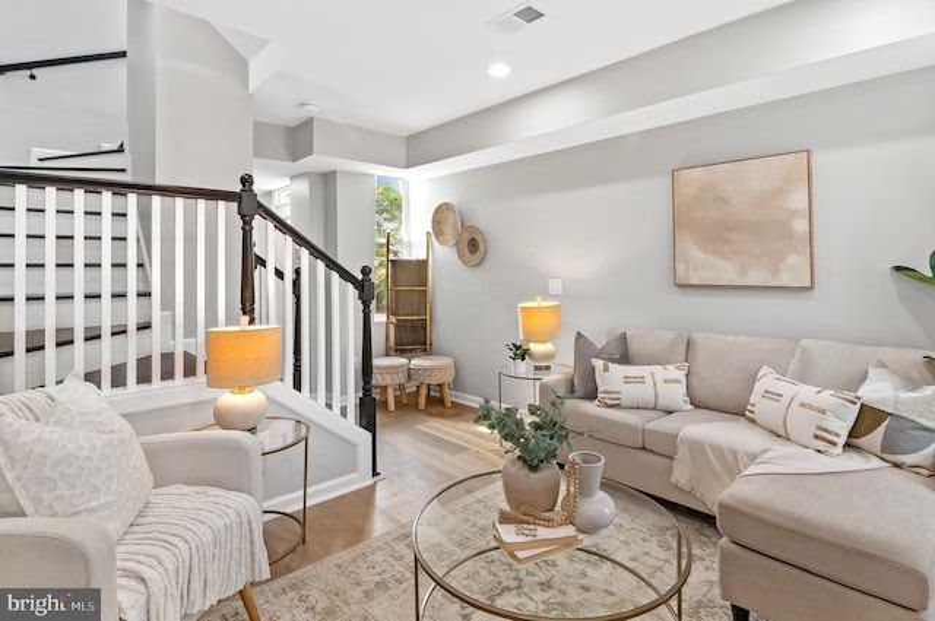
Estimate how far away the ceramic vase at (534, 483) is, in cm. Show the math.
Opposite edges: (501, 481), (561, 481)
Real span ≈ 18.7 cm
Span in the image = 561 - 501 = 60 px
Focal length ≈ 500 px
Depth = focal length × real span / span in the image = 500 × 18.7 / 60 = 155.8 cm
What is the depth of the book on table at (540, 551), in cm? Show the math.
Opposite edges: (507, 554), (582, 543)
Real span ≈ 22.1 cm
Span in the image = √((582 - 507)² + (554 - 543)²) = 76 px
Depth = focal length × real span / span in the image = 500 × 22.1 / 76 = 145.4 cm
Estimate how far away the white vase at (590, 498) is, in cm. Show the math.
Opposite edges: (591, 451), (596, 534)
Real span ≈ 25.3 cm
Span in the image = √((596 - 591)² + (534 - 451)²) = 83 px
Depth = focal length × real span / span in the image = 500 × 25.3 / 83 = 152.4 cm
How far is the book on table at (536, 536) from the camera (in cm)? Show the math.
Opposite edges: (494, 536), (578, 539)
Real span ≈ 24.8 cm
Span in the image = √((578 - 494)² + (539 - 536)²) = 84 px
Depth = focal length × real span / span in the image = 500 × 24.8 / 84 = 147.6 cm
